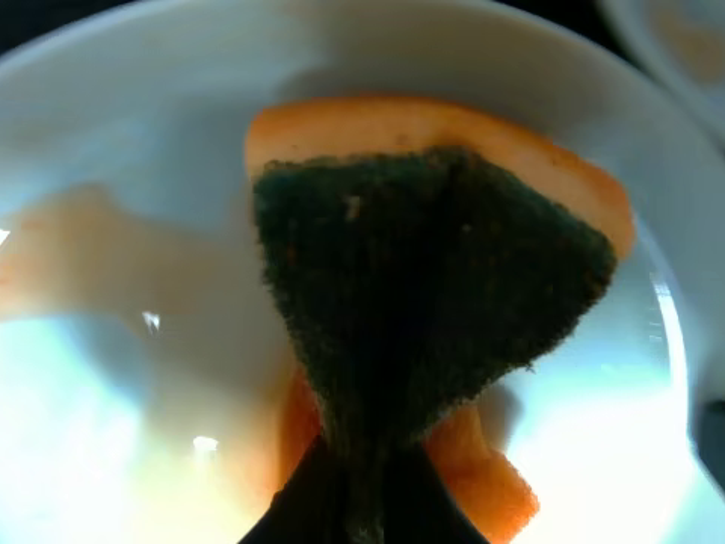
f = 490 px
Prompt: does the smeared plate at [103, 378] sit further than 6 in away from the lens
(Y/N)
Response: N.

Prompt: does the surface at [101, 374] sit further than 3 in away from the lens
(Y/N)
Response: Y.

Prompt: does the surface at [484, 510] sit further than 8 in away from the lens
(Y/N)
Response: N.

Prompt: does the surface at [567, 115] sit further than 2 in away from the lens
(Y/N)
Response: Y.

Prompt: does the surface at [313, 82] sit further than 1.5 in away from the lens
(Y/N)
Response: Y.

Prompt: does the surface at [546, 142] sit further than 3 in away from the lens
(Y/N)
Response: Y.

